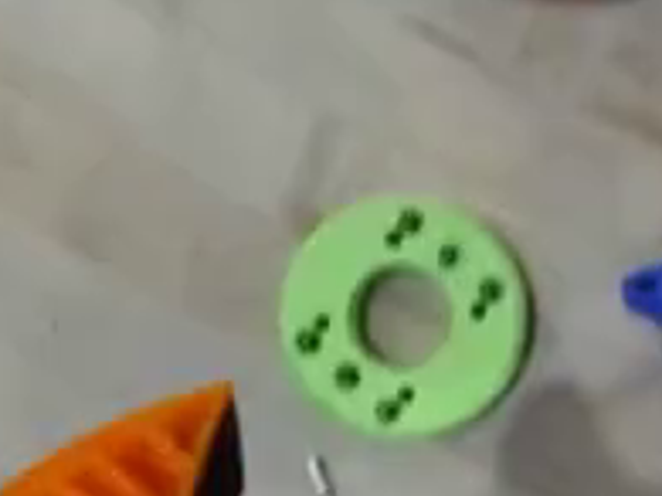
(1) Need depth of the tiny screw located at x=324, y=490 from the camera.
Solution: approx. 0.463 m
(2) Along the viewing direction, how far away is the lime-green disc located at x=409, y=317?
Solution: approx. 0.461 m
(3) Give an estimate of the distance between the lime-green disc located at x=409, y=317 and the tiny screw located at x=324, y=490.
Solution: approx. 0.072 m
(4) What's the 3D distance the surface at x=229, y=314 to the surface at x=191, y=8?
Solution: approx. 0.117 m
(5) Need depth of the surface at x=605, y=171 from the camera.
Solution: approx. 0.450 m
